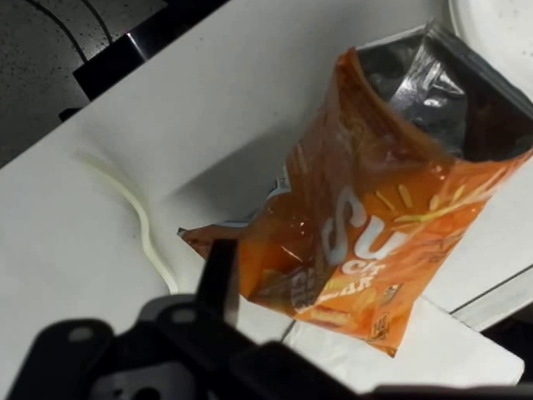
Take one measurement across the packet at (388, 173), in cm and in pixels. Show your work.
Physical size ≈ 13.9 cm
Endpoints: (272, 309), (485, 62)
Apparent size = sqrt((485 - 272)^2 + (309 - 62)^2) = 326 px
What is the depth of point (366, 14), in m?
0.285
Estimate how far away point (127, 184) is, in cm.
30.9
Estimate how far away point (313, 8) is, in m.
0.286
